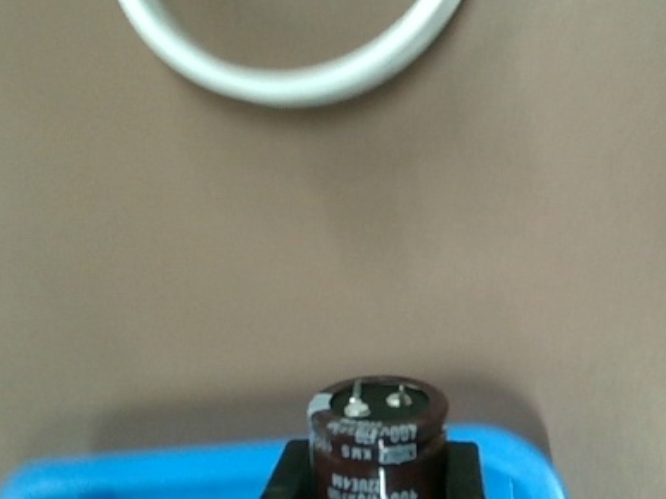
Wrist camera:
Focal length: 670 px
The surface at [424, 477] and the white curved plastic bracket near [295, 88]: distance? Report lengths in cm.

about 17.9 centimetres

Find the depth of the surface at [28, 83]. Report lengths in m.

about 0.338 metres

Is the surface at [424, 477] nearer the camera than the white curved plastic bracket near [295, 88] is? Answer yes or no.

yes

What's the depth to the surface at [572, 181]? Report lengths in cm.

about 26.5 centimetres

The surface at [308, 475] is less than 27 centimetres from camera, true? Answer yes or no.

yes

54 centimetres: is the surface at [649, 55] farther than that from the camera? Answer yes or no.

no

